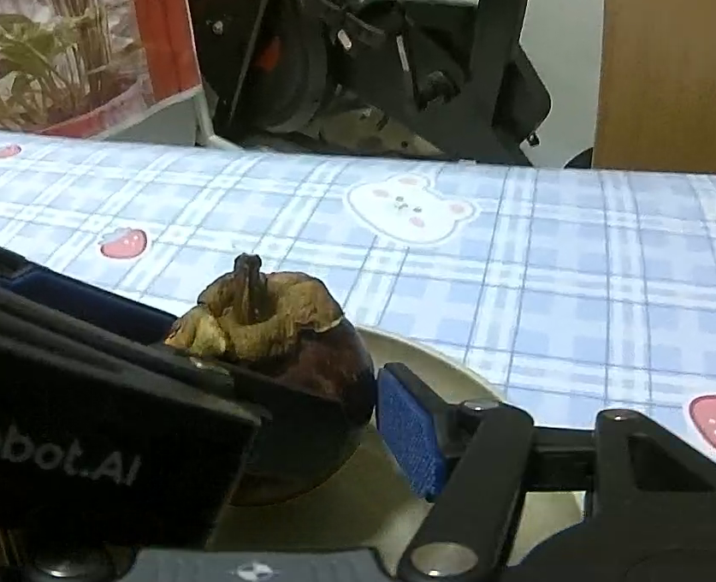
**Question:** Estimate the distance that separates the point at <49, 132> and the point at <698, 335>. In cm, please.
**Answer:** Just about 105.5 cm.

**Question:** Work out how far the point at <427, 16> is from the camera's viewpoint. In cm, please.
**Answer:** I'd estimate 87.5 cm.

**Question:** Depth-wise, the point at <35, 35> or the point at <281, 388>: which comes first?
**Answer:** The point at <281, 388>.

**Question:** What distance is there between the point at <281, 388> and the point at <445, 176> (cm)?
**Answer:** Around 22.1 cm.

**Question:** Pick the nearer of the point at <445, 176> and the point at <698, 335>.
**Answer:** The point at <698, 335> is in front.

